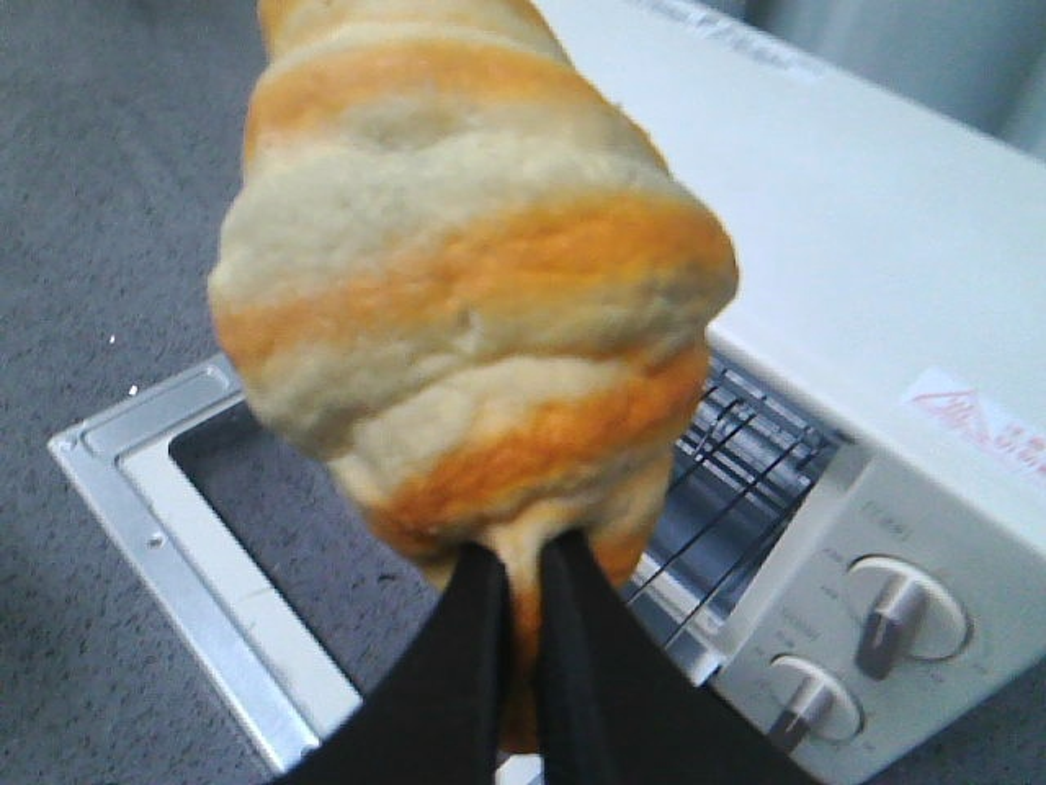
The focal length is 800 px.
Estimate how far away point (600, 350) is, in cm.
11.3
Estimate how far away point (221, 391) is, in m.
0.416
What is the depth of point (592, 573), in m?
0.099
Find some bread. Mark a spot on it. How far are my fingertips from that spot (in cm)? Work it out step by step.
Where the fingertips would meet: pixel (533, 593), depth ≈ 11.7 cm
Bread: pixel (474, 280), depth ≈ 10.7 cm
Forward = object depth − fingertip depth = 10.7 − 11.7 = -1.0 cm
Right of the fingertips ≈ -0.8 cm
Down from the fingertips ≈ -4.5 cm
Distance = √(forward² + right² + down²) = √((-1.0)² + (-0.8)² + (-4.5)²) = 4.7 cm
